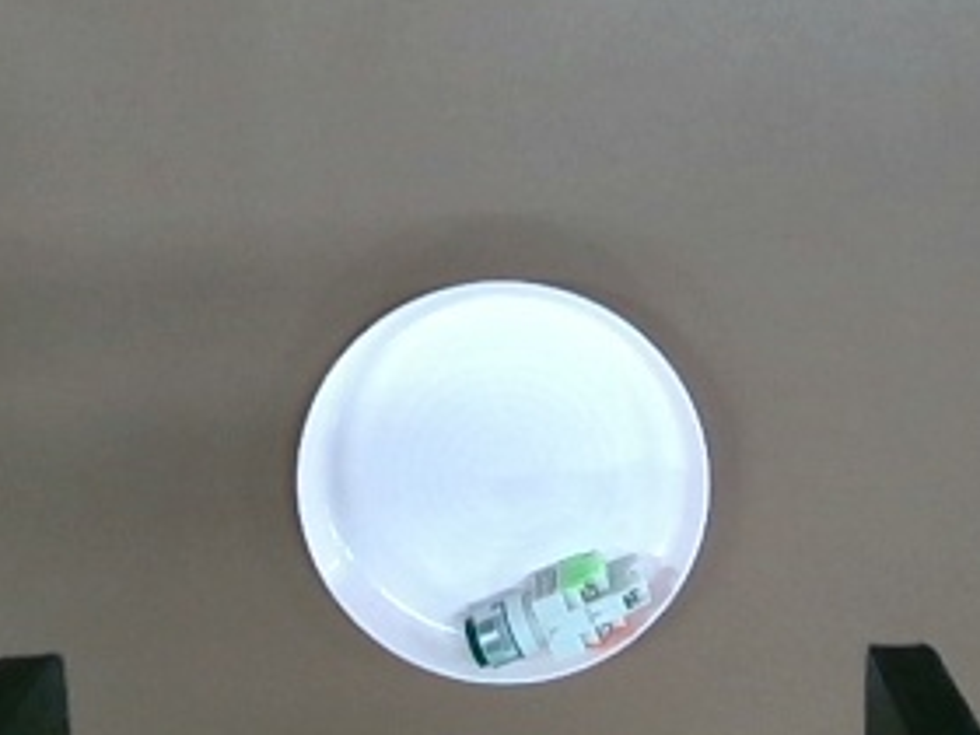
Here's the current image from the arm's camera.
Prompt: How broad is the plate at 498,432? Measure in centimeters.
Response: 18.4

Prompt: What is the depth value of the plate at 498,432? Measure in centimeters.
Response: 61.8

